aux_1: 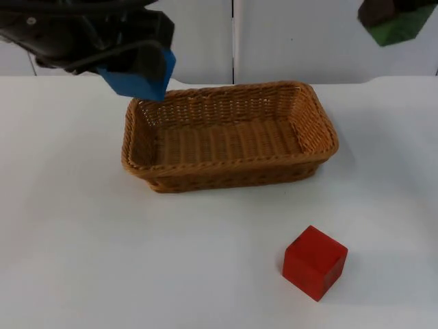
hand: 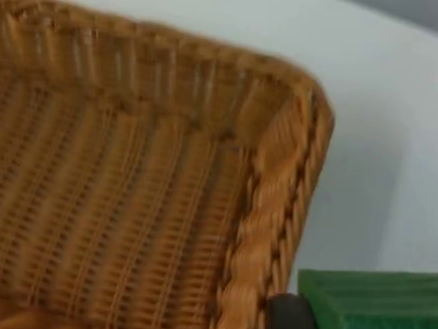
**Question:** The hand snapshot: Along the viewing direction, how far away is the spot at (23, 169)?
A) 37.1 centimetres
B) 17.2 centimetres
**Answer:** A)

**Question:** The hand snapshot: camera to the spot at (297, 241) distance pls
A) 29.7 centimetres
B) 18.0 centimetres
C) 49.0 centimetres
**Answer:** A)

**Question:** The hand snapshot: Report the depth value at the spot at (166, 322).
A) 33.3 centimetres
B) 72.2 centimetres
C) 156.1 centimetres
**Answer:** A)

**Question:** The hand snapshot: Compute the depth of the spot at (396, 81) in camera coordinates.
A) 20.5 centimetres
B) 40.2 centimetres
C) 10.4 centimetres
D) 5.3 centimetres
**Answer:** B)

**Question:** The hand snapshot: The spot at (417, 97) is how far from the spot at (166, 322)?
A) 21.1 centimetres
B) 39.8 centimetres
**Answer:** A)

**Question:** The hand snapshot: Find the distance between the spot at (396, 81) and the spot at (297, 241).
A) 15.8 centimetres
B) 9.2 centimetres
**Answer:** A)

